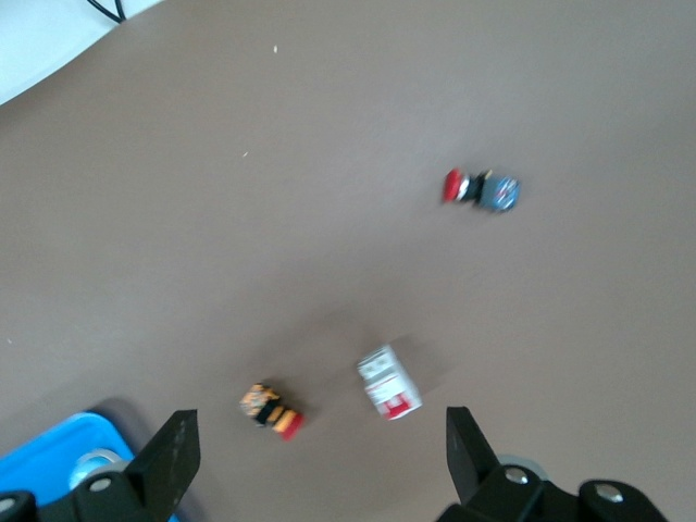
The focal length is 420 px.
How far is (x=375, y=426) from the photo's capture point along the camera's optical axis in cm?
54.5

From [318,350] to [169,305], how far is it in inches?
7.88

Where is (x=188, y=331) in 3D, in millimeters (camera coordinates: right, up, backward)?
(-209, -88, -542)

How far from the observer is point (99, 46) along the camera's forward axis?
0.500 m

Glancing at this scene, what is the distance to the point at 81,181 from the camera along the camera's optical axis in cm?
52.4

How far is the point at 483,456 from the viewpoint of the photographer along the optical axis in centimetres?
11.5

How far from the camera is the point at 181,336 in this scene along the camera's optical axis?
0.543m

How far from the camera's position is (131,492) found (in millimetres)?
101

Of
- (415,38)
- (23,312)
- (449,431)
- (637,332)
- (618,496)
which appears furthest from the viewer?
(23,312)

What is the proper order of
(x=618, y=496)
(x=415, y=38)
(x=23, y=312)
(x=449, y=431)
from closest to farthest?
(x=618, y=496), (x=449, y=431), (x=415, y=38), (x=23, y=312)

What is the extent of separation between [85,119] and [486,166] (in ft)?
1.614

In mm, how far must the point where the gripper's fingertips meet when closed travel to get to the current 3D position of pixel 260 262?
381

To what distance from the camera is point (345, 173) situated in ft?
1.662

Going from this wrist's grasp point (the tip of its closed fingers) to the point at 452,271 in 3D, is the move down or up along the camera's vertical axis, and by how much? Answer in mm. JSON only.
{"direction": "up", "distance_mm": 49}

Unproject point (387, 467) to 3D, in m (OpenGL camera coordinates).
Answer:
(0.049, -0.269, -0.552)

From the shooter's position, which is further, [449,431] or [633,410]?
[633,410]

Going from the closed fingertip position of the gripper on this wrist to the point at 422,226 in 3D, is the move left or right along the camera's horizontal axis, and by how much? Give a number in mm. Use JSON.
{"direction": "right", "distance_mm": 98}

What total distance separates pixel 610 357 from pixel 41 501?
0.783 meters

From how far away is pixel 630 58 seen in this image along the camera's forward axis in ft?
1.551

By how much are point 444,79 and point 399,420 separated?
42.2 centimetres

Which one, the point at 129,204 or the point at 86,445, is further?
the point at 86,445

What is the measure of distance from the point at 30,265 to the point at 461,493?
24.15 inches

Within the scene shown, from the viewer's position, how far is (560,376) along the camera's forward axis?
0.525 meters

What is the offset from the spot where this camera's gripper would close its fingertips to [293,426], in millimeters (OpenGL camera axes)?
(-60, -142, -353)

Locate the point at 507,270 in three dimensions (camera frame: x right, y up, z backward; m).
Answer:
(0.191, -0.009, -0.511)

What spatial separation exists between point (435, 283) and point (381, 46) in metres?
0.286

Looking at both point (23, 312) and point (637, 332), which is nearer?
point (637, 332)
